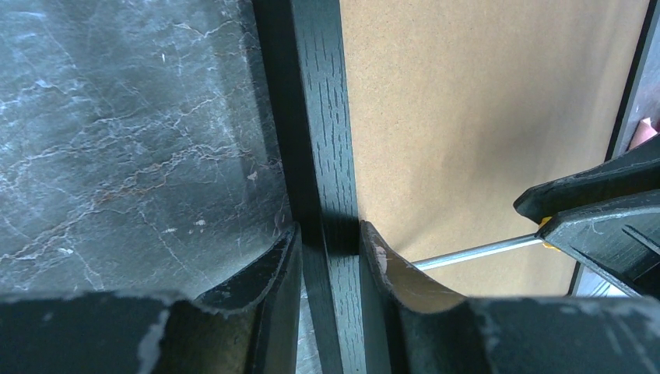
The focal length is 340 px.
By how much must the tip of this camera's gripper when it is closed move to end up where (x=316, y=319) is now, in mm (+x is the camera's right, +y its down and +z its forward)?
(-7, 46, 15)

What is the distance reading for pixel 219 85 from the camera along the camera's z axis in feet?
0.378

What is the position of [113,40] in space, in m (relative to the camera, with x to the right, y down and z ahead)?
(-0.063, -0.042, 0.095)

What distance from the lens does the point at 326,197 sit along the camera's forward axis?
0.130 meters

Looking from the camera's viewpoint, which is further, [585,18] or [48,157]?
[585,18]

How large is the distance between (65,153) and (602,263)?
0.221 metres

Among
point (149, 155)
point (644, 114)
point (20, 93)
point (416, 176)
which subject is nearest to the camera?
point (20, 93)

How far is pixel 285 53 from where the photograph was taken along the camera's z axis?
0.112 meters

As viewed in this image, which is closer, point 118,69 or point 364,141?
point 118,69

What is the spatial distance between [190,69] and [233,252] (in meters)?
0.072

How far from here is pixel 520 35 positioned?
182mm

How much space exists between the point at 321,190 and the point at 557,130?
21.7cm

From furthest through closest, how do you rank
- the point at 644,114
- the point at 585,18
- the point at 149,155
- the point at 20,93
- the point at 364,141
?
1. the point at 644,114
2. the point at 585,18
3. the point at 364,141
4. the point at 149,155
5. the point at 20,93

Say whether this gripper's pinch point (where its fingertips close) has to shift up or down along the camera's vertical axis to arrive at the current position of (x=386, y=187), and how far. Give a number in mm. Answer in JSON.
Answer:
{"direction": "up", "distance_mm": 19}

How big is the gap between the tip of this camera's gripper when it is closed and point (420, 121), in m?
0.064

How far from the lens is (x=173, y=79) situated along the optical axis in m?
0.106

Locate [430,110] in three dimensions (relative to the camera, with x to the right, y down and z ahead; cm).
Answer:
(4.4, -3.6, 15.5)

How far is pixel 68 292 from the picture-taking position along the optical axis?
0.353ft

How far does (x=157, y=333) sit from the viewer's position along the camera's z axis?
3.2cm

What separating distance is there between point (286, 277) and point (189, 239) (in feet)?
0.183

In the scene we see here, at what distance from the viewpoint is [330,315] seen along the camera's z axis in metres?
0.156

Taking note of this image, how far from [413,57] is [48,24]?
0.119 meters

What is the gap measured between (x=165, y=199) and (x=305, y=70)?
65 millimetres

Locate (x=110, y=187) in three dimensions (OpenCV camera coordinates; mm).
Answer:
(-71, 0, 105)

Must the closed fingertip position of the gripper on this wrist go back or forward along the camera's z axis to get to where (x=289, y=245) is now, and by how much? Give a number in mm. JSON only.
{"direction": "back", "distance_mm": 37}

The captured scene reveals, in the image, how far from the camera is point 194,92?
11.1 centimetres
